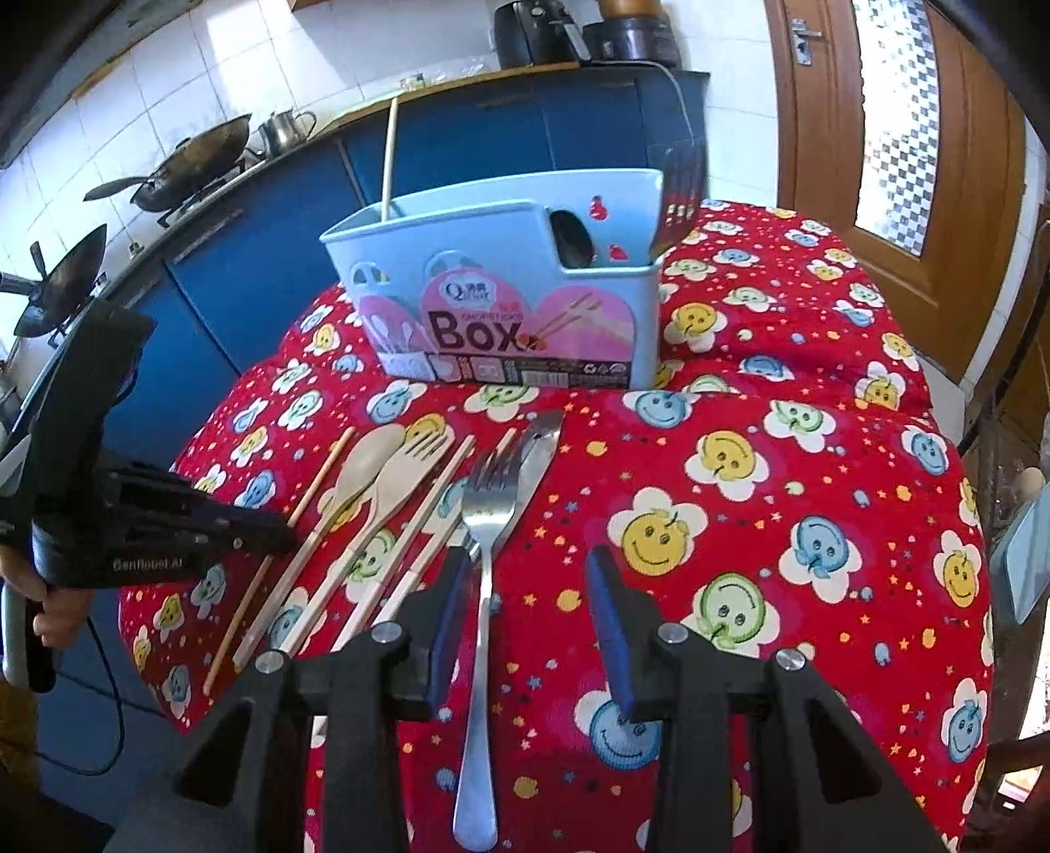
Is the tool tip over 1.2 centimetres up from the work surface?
yes
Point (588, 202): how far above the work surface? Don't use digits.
eight centimetres
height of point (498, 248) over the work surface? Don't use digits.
eight centimetres
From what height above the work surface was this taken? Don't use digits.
fifteen centimetres
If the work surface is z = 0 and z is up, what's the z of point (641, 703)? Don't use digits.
seven centimetres
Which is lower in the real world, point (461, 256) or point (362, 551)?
point (362, 551)
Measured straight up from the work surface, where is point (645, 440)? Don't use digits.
zero centimetres
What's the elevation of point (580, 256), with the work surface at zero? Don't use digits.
five centimetres
